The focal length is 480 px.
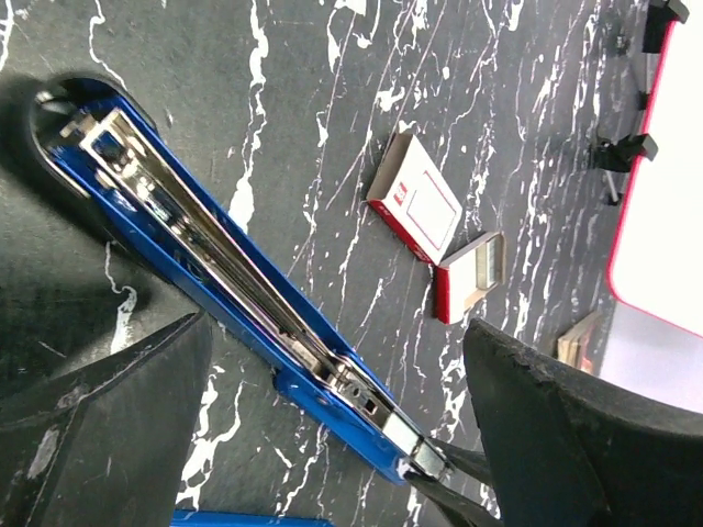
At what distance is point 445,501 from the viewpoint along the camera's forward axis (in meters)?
0.264

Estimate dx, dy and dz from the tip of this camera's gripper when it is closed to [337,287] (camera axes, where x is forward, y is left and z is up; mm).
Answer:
(77, 1, 8)

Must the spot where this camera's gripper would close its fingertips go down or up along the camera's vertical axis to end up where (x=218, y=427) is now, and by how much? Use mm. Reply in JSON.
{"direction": "down", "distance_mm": 46}

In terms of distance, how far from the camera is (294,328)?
172 millimetres

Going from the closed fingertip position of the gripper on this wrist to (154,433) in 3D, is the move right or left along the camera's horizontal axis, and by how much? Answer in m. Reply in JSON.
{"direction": "left", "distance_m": 0.039}

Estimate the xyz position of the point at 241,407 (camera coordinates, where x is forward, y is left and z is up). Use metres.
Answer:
(0.194, 0.045, -0.059)

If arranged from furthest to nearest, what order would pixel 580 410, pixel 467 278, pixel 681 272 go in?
pixel 681 272 > pixel 467 278 > pixel 580 410

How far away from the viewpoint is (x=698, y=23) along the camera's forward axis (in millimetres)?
495

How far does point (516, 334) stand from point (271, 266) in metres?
0.323

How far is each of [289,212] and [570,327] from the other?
1.524 ft

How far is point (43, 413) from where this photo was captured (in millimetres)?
73

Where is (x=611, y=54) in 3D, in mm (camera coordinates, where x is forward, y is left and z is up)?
(481, -261, 211)

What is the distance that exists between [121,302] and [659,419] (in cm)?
14.2

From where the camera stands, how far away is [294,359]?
0.583 feet

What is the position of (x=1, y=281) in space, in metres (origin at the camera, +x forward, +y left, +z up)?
(0.122, 0.093, -0.005)

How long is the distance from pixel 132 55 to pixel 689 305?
1.679ft

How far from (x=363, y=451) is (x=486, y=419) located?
141mm

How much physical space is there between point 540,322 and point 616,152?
7.46 inches

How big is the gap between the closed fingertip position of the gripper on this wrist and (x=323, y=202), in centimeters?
7.5

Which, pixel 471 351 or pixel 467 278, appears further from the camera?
pixel 467 278

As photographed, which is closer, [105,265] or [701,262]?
[105,265]

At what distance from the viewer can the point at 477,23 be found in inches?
10.96

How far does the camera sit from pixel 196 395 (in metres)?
0.135

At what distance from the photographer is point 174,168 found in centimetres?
12.4

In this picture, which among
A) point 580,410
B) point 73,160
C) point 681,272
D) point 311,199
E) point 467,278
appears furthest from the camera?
point 681,272

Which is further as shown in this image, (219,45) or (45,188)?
(219,45)

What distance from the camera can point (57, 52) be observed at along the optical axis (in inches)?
4.82
